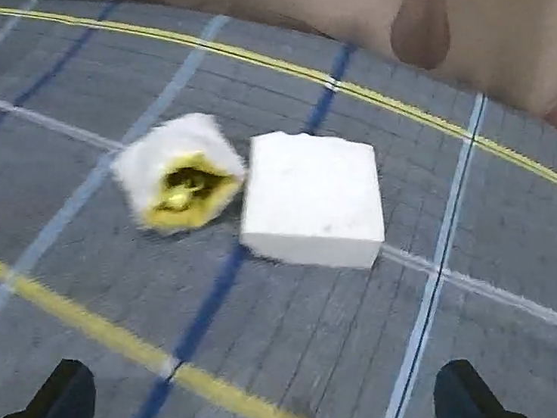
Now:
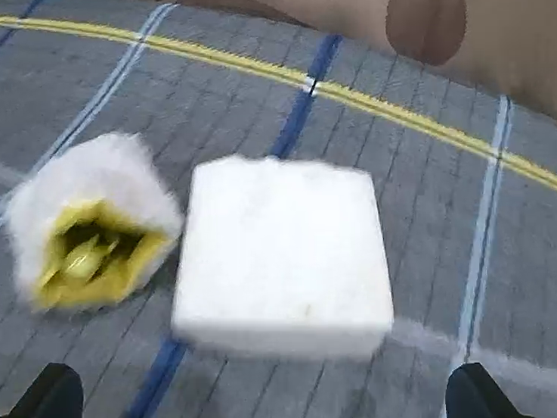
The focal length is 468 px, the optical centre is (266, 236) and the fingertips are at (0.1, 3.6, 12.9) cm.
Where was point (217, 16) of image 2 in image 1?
[261, 28]
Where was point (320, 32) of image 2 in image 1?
[340, 42]
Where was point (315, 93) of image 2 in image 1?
[335, 89]
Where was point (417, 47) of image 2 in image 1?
[415, 55]
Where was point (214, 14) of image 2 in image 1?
[258, 26]
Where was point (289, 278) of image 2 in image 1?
[317, 210]
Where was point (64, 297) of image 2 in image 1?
[162, 221]
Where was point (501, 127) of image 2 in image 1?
[475, 117]
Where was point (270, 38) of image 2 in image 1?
[302, 47]
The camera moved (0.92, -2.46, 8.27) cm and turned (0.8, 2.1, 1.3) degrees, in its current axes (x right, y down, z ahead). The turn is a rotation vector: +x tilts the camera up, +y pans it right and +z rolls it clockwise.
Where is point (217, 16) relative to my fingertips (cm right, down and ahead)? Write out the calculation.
Same point in image 1: (261, 28)
Lens distortion: too large to triangulate
Depth by eye ≈ 25.6 cm
Right of the camera ≈ -2.9 cm
Down from the camera ≈ -13.1 cm
From the fingertips = (right, down, depth) − fingertips = (-2.9, -13.1, 25.6) − (0.1, 3.6, 12.9) = (-3.0, -16.7, 12.7) cm
Between the fingers? no
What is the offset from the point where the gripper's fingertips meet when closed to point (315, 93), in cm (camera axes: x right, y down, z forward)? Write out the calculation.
Same point in image 1: (335, 89)
Lens distortion: small
Corrected for the turn = (335, 89) rotated by (-0.8, -2.1, -1.3) degrees = (314, 95)
Shift in y = 95 − 93 = 2 px, too small to triangulate
Depth by eye ≈ 23.3 cm
Right of the camera ≈ 2.6 cm
Down from the camera ≈ -7.4 cm
From the fingertips = (right, down, depth) − fingertips = (2.6, -7.4, 23.3) − (0.1, 3.6, 12.9) = (2.5, -11.0, 10.4) cm
Between the fingers? no
